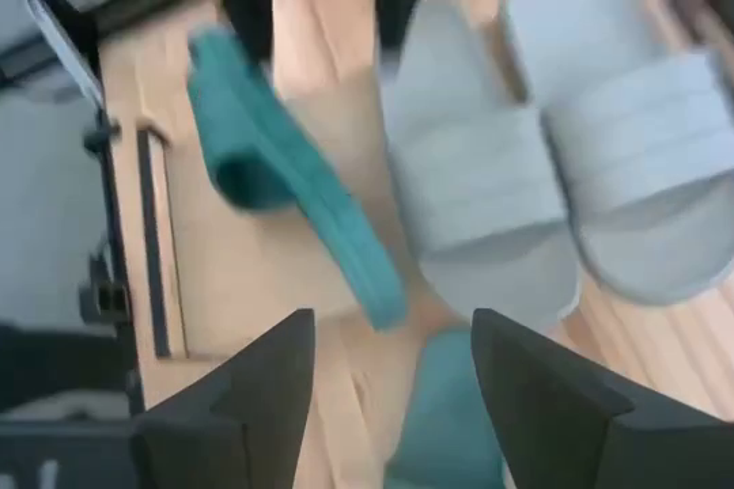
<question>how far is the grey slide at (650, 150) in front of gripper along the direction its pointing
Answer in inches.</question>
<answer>6.2 in along the approach axis.</answer>
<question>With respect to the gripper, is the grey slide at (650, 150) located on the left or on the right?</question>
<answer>My answer: right.</answer>
